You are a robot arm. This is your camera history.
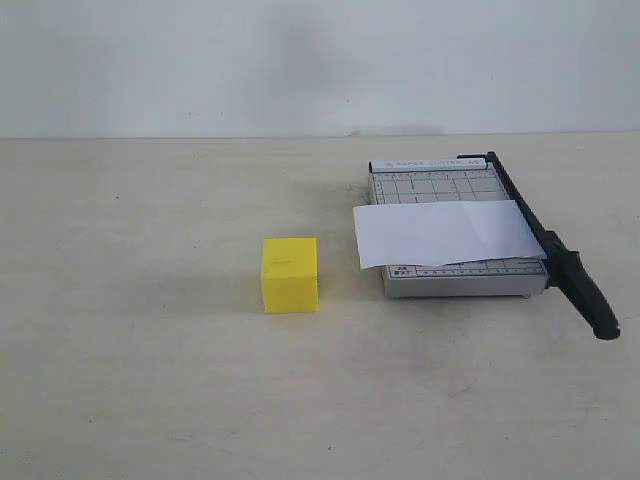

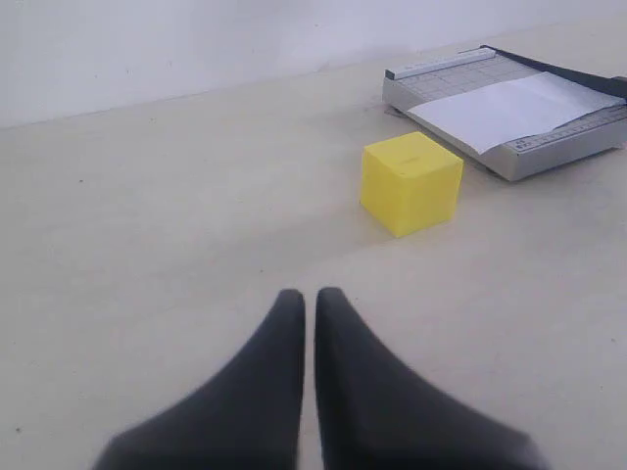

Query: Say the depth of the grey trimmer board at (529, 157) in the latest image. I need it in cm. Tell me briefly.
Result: 44.7 cm, roughly.
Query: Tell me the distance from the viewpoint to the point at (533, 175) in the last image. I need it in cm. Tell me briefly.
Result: Around 47.7 cm.
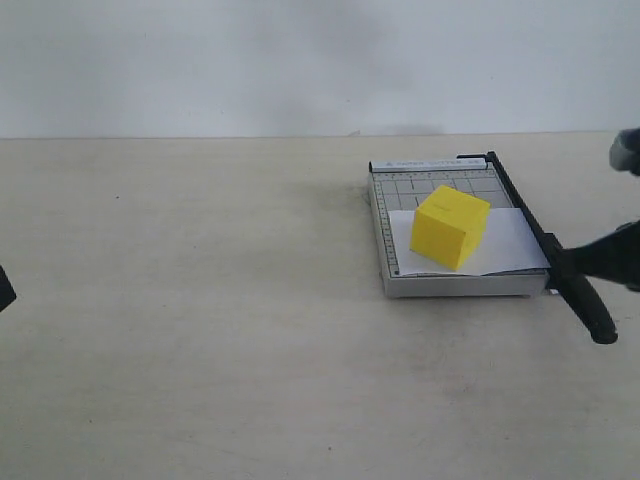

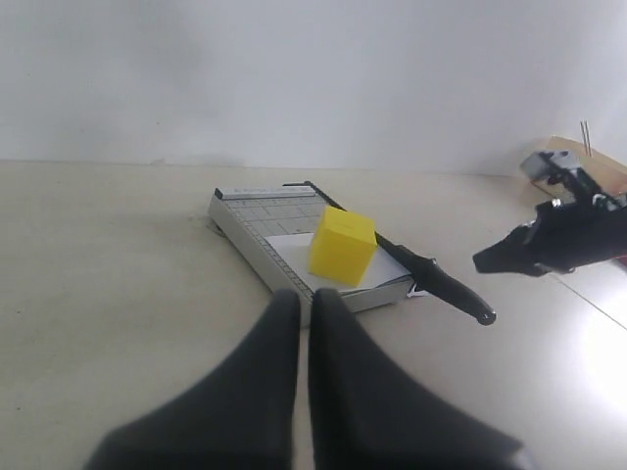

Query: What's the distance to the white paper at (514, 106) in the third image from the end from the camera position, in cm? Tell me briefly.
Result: 51.6 cm.
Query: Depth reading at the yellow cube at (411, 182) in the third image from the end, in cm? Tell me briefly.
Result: Maybe 37.0 cm.
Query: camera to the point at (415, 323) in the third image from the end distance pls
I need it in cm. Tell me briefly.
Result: 33.0 cm, roughly.
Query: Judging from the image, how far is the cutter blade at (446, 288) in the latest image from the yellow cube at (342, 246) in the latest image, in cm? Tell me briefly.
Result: 15.1 cm
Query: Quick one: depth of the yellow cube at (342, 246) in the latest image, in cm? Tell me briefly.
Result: The yellow cube at (342, 246) in the latest image sits about 51.5 cm away.
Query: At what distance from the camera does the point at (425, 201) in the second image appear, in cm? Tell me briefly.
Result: Maybe 38.9 cm.
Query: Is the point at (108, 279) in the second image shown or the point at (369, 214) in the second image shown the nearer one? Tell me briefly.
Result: The point at (108, 279) in the second image shown is closer.
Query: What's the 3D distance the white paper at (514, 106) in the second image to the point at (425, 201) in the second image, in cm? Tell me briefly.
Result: Roughly 20.9 cm.
